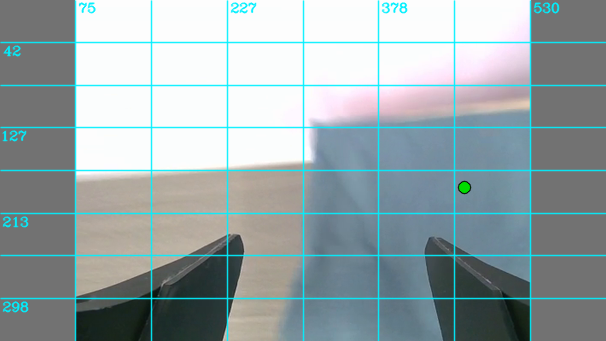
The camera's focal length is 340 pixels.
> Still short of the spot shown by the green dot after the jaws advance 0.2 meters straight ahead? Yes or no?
No.
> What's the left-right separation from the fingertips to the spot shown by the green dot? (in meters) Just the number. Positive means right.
0.108
